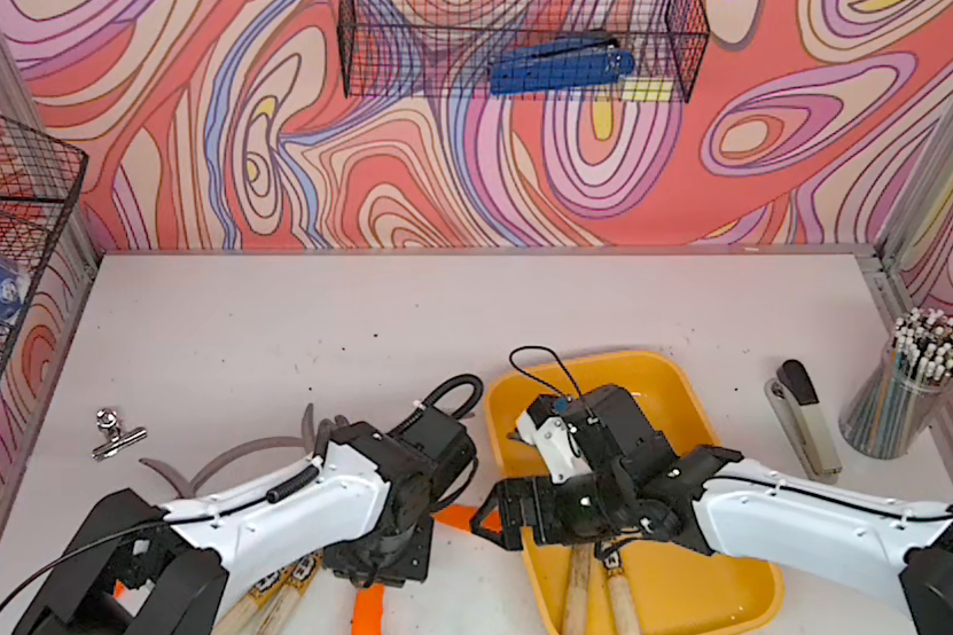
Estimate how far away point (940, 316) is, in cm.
91.3
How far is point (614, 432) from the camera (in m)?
0.710
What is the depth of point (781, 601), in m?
0.839
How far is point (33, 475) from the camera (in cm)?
99.8
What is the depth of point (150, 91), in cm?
106.1
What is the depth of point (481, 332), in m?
1.132
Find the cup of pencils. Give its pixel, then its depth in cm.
(928, 351), 88.2 cm
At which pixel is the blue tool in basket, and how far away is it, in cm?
(602, 57), 88.1 cm
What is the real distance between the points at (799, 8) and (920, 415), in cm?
49.5
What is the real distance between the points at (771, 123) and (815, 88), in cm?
6.7
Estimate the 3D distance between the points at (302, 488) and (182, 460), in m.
0.486
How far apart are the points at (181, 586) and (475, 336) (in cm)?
70.4
